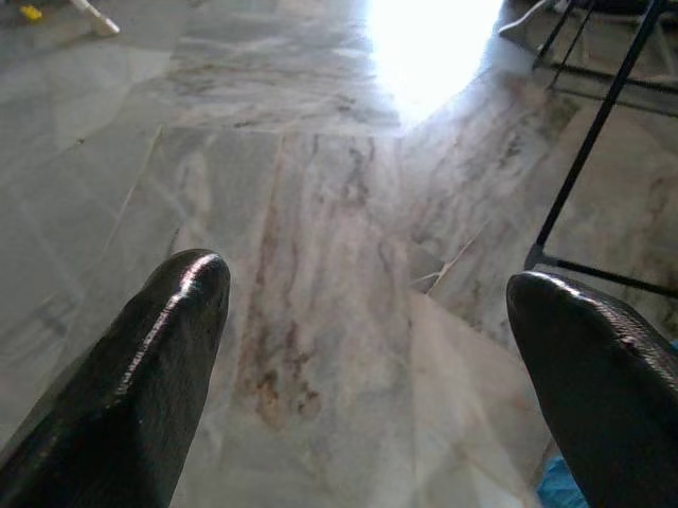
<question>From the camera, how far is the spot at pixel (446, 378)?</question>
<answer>776 mm</answer>
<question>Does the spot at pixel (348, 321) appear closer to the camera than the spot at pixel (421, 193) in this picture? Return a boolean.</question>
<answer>true</answer>
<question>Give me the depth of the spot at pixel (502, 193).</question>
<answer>1056 mm</answer>
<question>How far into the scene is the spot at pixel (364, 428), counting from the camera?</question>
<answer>715 mm</answer>
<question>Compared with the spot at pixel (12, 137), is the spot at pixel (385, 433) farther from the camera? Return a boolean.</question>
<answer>false</answer>
